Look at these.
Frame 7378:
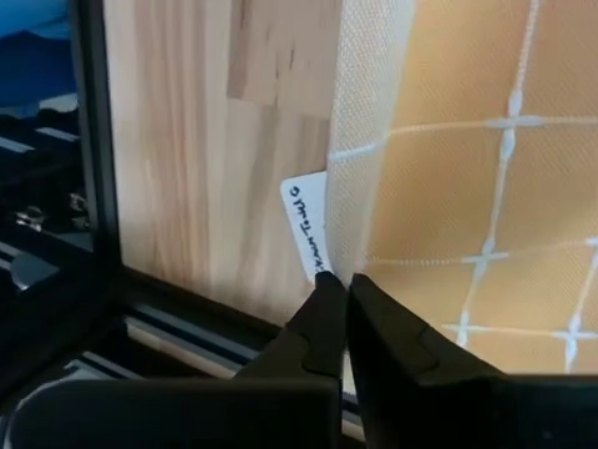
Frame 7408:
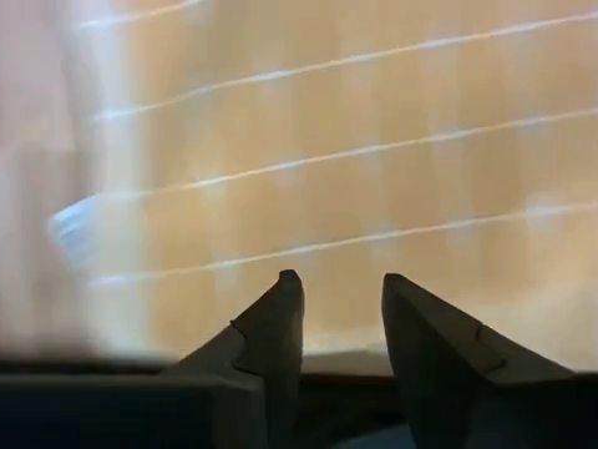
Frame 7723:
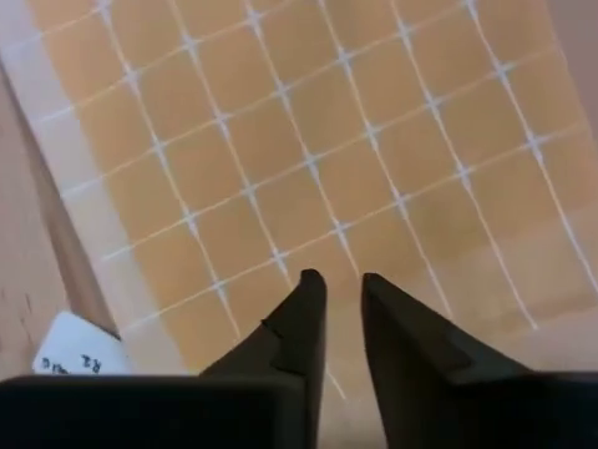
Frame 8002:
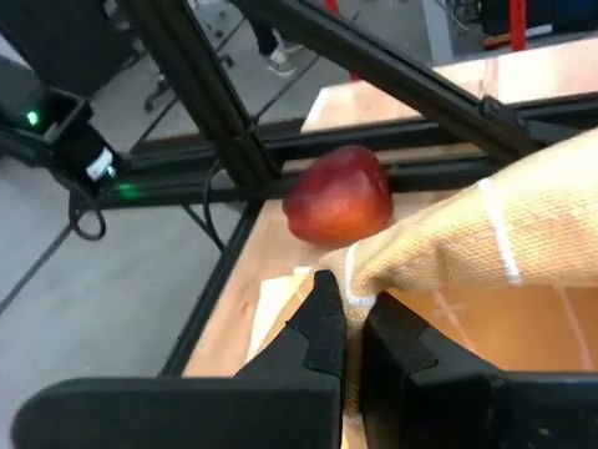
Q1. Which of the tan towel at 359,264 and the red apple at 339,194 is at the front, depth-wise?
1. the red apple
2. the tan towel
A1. 2

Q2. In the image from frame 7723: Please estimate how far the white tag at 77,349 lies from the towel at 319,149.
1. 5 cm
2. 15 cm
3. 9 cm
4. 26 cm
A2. 2

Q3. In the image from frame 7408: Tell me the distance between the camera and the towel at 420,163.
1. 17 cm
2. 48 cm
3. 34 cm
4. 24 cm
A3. 1

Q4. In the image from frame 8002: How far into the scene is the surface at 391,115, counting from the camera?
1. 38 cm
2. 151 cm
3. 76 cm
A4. 1

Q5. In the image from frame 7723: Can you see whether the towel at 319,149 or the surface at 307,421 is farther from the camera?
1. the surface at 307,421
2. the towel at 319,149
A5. 2

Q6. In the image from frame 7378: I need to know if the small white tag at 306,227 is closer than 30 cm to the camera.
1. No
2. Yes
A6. 2

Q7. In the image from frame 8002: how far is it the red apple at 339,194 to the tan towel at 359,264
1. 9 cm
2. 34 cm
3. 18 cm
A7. 3

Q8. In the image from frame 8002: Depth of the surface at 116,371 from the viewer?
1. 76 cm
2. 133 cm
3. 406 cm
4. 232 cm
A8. 2

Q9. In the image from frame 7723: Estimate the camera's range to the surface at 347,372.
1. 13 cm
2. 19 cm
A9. 2

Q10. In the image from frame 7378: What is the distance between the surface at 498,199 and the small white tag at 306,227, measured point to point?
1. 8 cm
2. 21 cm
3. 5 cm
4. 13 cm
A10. 1

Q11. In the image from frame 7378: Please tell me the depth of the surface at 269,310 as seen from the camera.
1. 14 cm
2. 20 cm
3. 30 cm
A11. 2

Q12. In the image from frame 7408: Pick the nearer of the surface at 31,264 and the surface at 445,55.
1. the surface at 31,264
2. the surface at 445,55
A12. 2

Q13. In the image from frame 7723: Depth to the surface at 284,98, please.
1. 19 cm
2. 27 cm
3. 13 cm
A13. 1

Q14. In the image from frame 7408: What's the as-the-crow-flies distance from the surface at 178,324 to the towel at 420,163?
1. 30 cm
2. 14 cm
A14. 2

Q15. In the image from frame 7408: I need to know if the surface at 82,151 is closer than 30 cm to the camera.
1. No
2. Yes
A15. 2

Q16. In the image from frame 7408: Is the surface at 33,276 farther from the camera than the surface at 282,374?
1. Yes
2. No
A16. 1

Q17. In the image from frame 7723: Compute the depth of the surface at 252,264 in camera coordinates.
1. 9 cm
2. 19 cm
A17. 2

